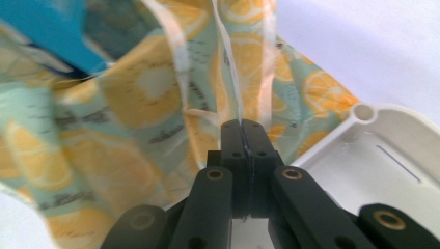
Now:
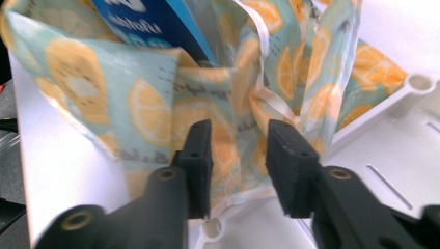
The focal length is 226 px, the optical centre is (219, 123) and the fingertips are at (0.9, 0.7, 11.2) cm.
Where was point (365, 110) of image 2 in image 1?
[320, 137]
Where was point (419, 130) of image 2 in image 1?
[370, 152]
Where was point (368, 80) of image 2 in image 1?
[321, 107]
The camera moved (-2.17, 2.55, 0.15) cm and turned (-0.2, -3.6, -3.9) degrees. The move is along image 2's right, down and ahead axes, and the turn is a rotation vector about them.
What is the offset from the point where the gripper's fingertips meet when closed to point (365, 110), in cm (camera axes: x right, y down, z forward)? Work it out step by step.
In image 1: (320, 137)
Lens distortion: small
Corrected for the turn = (320, 137) rotated by (0.2, 3.6, 3.9) degrees = (336, 144)
Shift in y = 144 - 110 = 34 px
Pixels from centre = 144 - 123 = 21 px
Depth = (focal length * move down - pixels from centre * move ahead) / shift = (226 * 2.55 - 21 * 0.15) / 34 = (576.3 - 3.15) / 34 = 573.15 / 34 = 16.9 cm
Right of the camera = (x - centre x) * depth / focal length = (365 - 219) * 16.9 / 226 = 10.9 cm
Down from the camera = (y - centre y) * depth / focal length = (110 - 123) * 16.9 / 226 = -1.0 cm
From the fingertips = (right, down, depth) - fingertips = (10.9, -1.0, 16.9) - (0.9, 0.7, 11.2) = (10.0, -1.7, 5.7) cm
Would closing now pinch that exact spot? no
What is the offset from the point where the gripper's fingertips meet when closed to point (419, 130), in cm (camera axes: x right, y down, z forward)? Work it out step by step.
In image 1: (370, 152)
Lens distortion: small
Corrected for the turn = (370, 152) rotated by (0.2, 3.6, 3.9) degrees = (389, 164)
Shift in y = 164 - 130 = 34 px
Pixels from centre = 164 - 123 = 41 px
Depth = (focal length * move down - pixels from centre * move ahead) / shift = (226 * 2.55 - 41 * 0.15) / 34 = (576.3 - 6.15) / 34 = 570.15 / 34 = 16.8 cm
Right of the camera = (x - centre x) * depth / focal length = (419 - 219) * 16.8 / 226 = 14.9 cm
Down from the camera = (y - centre y) * depth / focal length = (130 - 123) * 16.8 / 226 = 0.5 cm
From the fingertips = (right, down, depth) - fingertips = (14.9, 0.5, 16.8) - (0.9, 0.7, 11.2) = (14.0, -0.2, 5.6) cm
Would closing now pinch that exact spot? no
